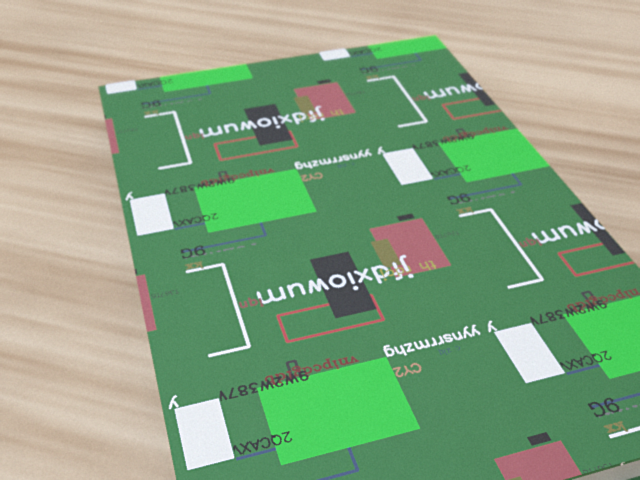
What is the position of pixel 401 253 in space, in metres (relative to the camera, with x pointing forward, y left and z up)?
(0.214, -0.021, -0.004)

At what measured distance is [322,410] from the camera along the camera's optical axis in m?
0.176

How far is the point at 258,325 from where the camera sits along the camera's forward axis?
0.640 feet

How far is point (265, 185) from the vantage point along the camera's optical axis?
0.774ft

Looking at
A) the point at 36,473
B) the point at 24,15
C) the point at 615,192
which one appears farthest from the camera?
the point at 24,15

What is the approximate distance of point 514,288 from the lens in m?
0.204

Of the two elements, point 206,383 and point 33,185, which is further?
point 33,185

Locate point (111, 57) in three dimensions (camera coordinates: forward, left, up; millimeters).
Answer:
(318, 80, 70)

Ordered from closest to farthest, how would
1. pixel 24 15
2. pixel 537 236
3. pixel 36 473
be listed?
pixel 36 473 → pixel 537 236 → pixel 24 15

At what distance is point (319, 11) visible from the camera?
0.347 meters

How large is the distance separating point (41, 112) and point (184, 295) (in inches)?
4.81

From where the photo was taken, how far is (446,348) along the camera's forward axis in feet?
0.622

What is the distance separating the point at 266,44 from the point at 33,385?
17.7cm

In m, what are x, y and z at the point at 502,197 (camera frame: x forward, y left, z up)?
(0.232, -0.051, 0.012)

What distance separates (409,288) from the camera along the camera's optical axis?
20.4cm

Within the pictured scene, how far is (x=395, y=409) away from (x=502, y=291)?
0.046 metres

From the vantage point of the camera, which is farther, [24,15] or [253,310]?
[24,15]

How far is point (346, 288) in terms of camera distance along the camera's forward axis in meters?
0.204

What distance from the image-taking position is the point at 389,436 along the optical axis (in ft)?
0.562

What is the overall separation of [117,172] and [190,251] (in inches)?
1.69

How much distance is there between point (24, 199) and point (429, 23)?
0.178 meters
